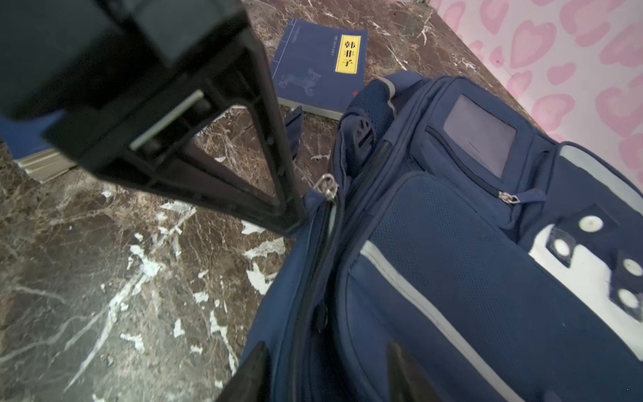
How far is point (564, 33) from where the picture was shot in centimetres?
38.7

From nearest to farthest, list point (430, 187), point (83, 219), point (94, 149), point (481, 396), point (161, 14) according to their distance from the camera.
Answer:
point (161, 14)
point (94, 149)
point (481, 396)
point (430, 187)
point (83, 219)

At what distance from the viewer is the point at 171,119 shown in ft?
0.246

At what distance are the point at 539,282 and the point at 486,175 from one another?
96 millimetres

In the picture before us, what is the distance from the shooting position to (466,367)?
0.129 meters

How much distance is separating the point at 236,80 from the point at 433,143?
0.194 metres

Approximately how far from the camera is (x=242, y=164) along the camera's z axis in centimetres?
25.1

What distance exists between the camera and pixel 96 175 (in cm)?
7.5

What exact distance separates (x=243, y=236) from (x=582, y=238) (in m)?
0.301

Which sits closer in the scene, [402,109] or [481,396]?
[481,396]

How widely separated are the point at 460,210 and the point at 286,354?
156mm

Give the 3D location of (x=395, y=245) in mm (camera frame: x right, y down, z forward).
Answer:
(46, 26, 148)

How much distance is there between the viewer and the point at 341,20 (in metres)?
0.439

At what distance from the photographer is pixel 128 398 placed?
154mm

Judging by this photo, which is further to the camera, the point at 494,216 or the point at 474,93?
the point at 474,93

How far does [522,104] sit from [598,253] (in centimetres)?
36.0

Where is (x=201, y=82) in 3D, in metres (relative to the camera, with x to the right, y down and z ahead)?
(-0.035, -0.032, 0.070)

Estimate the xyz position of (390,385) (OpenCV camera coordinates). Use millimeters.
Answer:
(20, 49, 67)

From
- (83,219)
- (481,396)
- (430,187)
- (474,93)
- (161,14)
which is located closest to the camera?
(161,14)

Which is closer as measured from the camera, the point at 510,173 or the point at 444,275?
the point at 444,275

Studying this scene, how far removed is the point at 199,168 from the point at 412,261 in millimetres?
128

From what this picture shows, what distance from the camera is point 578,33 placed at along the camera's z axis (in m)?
0.372

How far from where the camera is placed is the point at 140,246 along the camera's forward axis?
0.196 metres
